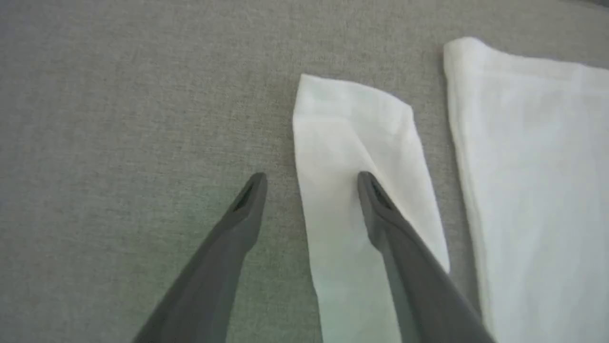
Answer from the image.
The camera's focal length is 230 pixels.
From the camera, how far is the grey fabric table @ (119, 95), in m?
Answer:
Approximately 0.126 metres.
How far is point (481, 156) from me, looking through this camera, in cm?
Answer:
It's roughly 12.6 centimetres from the lens.
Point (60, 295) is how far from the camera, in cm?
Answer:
Its depth is about 11.6 centimetres.
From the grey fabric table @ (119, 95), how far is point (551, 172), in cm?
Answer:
Best guess: 24.4 centimetres.
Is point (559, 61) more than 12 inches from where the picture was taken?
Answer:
no
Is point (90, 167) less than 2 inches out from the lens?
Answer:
no
